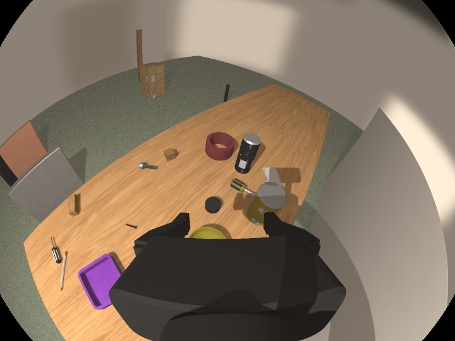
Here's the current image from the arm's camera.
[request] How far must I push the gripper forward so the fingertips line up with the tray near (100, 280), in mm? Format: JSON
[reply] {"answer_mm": 42}
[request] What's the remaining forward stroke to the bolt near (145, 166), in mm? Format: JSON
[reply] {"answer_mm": 305}
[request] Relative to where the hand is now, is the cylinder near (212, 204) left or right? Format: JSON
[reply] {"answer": "left"}
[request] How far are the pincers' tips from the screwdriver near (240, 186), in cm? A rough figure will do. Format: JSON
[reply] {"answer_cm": 30}
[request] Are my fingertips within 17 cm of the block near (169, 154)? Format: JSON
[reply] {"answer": false}
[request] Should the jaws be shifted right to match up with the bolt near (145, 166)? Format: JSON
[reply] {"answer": false}
